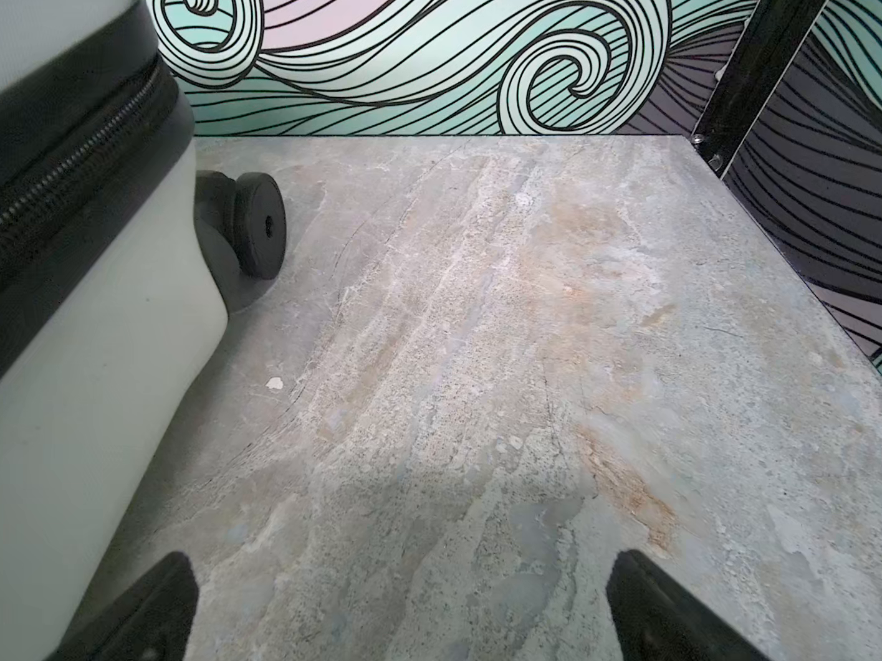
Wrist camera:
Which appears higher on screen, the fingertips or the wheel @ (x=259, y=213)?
the wheel @ (x=259, y=213)
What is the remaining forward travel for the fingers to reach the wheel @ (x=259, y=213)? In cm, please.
18.5 centimetres
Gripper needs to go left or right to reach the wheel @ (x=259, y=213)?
left
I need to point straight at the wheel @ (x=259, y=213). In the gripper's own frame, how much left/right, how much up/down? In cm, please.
7.9 centimetres left, then 3.9 centimetres up
